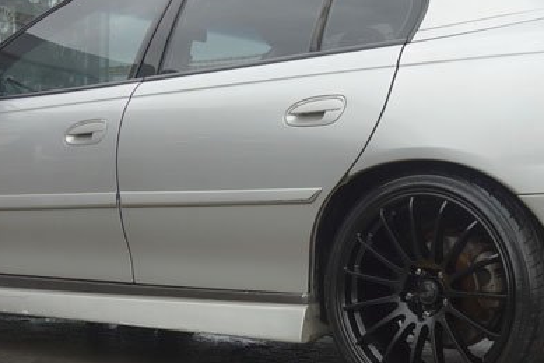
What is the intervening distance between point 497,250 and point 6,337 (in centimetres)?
258

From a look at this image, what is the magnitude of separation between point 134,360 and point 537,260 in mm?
1835

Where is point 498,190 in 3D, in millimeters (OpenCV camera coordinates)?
(617, 24, 2662)

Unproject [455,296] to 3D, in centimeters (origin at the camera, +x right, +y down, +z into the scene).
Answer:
(51, 32, 272)

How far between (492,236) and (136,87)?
1.53 m

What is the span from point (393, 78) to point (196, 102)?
76cm

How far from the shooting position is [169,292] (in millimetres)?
3446

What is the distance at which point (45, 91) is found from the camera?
3977mm

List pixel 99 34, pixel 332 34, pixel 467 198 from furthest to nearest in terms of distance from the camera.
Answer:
pixel 99 34 > pixel 332 34 > pixel 467 198

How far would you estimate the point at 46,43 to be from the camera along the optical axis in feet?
13.5

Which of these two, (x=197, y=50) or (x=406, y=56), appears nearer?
(x=406, y=56)

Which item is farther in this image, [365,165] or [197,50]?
[197,50]

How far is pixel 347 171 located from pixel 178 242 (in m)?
0.76

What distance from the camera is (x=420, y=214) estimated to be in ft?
9.25

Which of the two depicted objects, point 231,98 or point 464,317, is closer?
point 464,317

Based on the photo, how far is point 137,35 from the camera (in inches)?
148

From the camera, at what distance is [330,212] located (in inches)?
119

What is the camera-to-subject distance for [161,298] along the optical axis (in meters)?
3.46

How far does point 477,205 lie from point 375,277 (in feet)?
1.39

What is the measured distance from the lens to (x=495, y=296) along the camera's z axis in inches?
104

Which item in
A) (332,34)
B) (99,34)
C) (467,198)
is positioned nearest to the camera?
(467,198)

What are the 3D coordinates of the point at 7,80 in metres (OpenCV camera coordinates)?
(-1.06, -0.41, 4.18)

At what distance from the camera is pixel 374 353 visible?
2.93 metres
